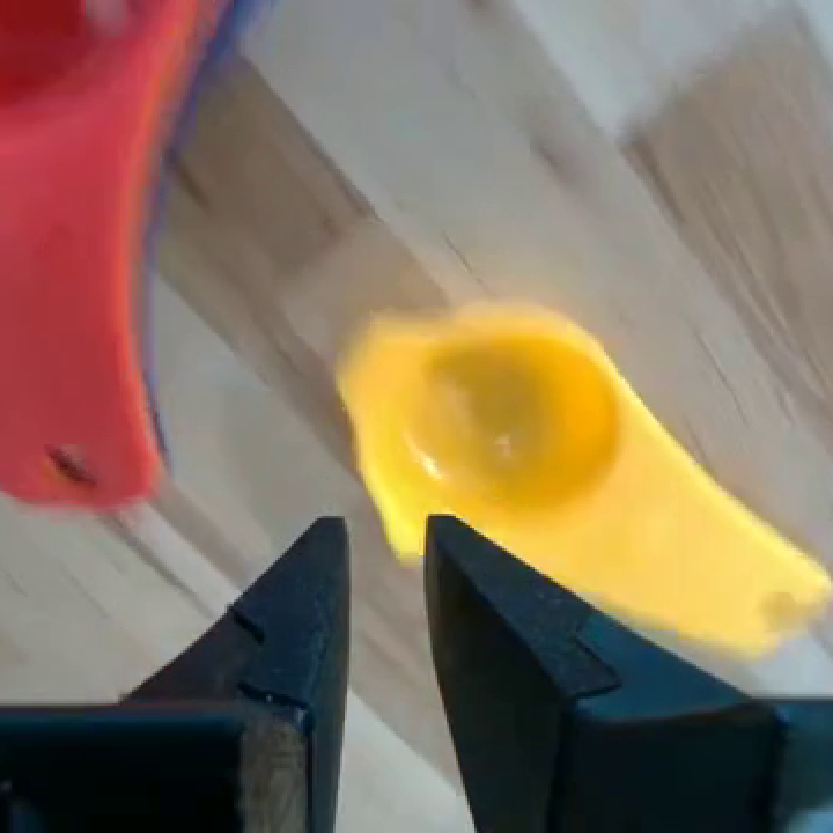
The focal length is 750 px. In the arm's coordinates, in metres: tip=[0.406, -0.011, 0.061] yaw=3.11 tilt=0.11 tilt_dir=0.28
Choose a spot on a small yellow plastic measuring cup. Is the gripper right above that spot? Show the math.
Small yellow plastic measuring cup: pixel (510, 438)
Spot straight below the gripper: (399, 417)
Error right in the image ≈ 0.023 m
Error up in the image ≈ -0.007 m
Image right, in the arm's axes = (cos(yaw), sin(yaw)) = (cos(3.11), sin(3.11)) = (-1.000, 0.032)
Image up, in the arm's axes = (-sin(yaw), cos(yaw)) = (-0.032, -1.000)
Move = error right * image right + error up * image up = 0.023 * (-1.000, 0.032) + (-0.007) * (-0.032, -1.000) = (-0.023, 0.008) m
New position = tip + move = (0.406, -0.011) + (-0.023, 0.008) = (0.383, -0.003) m
Distance to move = sqrt((-0.023)^2 + 0.008^2) = 0.024 m
Lined up (within 0.02 m)? 0.024 >= 0.02, so no
